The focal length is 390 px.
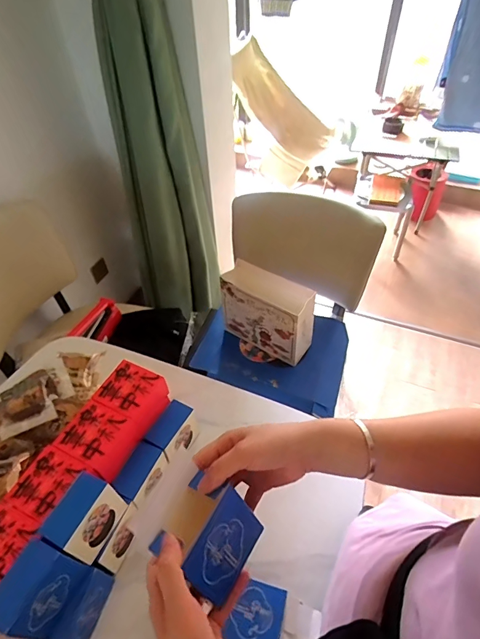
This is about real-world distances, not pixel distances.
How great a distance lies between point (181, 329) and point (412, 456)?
998mm

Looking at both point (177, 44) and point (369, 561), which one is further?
point (177, 44)

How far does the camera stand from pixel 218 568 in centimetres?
37.4

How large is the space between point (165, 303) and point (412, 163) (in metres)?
1.456

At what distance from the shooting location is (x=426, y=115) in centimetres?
208.9

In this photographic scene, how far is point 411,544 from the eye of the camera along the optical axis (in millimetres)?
423

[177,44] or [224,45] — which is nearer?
[177,44]

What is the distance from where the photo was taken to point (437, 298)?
179.5 cm

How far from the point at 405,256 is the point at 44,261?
172.2 cm

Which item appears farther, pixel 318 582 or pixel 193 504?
pixel 318 582

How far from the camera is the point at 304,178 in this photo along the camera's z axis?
2356 mm

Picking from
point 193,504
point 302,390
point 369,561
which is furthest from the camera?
point 302,390

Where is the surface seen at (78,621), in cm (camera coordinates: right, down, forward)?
(-21.2, 39.8, 51.6)

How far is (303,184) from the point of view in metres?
2.453

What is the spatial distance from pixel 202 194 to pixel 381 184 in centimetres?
107.5

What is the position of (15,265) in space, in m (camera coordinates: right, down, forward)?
(-0.674, -0.162, 1.180)

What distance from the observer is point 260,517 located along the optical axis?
718 millimetres

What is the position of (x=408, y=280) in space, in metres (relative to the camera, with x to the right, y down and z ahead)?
(0.851, -0.197, 1.978)

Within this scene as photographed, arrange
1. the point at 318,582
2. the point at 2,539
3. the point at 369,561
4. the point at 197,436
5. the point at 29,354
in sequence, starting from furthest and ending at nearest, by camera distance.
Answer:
the point at 29,354 > the point at 197,436 > the point at 318,582 > the point at 2,539 > the point at 369,561

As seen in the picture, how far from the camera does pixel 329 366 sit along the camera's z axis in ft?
3.761

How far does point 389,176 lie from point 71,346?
6.440 ft

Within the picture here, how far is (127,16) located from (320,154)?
6.049 ft

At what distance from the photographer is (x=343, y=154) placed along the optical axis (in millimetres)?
2592
